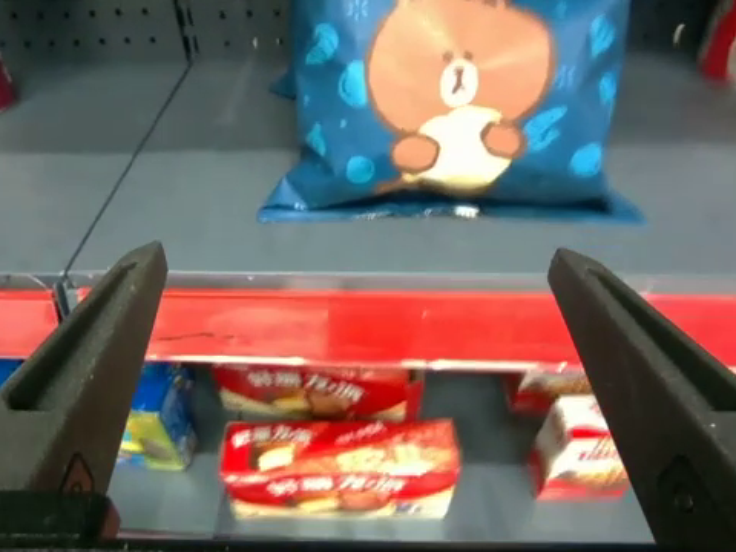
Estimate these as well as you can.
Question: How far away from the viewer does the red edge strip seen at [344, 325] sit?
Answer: About 259 millimetres.

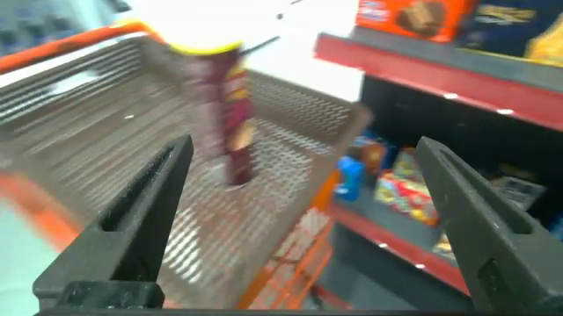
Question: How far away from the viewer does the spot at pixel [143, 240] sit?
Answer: About 82 millimetres.

